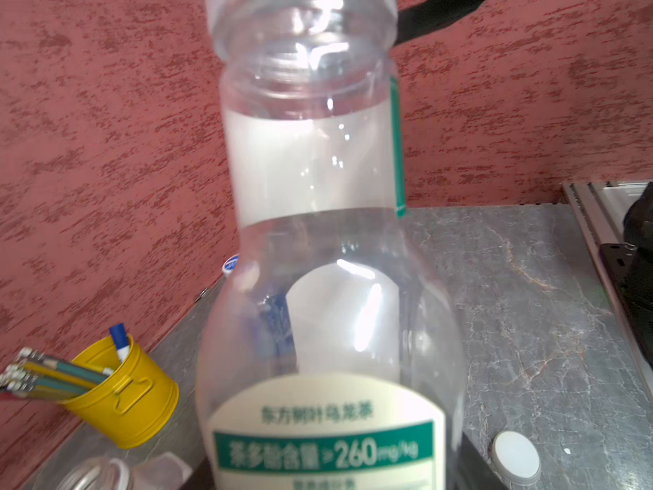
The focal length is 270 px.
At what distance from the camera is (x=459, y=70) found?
21.55 inches

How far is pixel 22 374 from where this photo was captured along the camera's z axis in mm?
289

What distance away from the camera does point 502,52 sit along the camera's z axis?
502 mm

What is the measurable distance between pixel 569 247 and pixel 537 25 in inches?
14.59

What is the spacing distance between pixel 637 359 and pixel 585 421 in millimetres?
104

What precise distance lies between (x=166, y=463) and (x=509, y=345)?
381 mm

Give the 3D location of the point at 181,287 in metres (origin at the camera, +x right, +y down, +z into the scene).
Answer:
(-0.317, 0.087, 0.626)

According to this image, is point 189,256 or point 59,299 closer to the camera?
point 59,299

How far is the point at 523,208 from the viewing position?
55.8cm

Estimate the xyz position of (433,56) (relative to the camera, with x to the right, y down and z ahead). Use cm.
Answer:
(22.1, -36.4, 55.2)

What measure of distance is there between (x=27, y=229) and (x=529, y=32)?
86.3 centimetres

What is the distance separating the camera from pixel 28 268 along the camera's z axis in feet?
1.382

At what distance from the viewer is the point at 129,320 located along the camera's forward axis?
0.540 meters

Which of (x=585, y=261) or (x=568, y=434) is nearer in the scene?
(x=568, y=434)

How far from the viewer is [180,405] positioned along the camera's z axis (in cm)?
42.6

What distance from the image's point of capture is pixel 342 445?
0.049 metres

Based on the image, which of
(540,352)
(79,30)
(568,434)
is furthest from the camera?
(79,30)

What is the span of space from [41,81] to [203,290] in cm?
42.8

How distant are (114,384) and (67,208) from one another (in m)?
0.279

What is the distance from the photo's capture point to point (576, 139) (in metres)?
0.525

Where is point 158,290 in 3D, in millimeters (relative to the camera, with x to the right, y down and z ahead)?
(-341, 87, 585)

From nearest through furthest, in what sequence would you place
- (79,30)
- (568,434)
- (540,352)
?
1. (568,434)
2. (540,352)
3. (79,30)
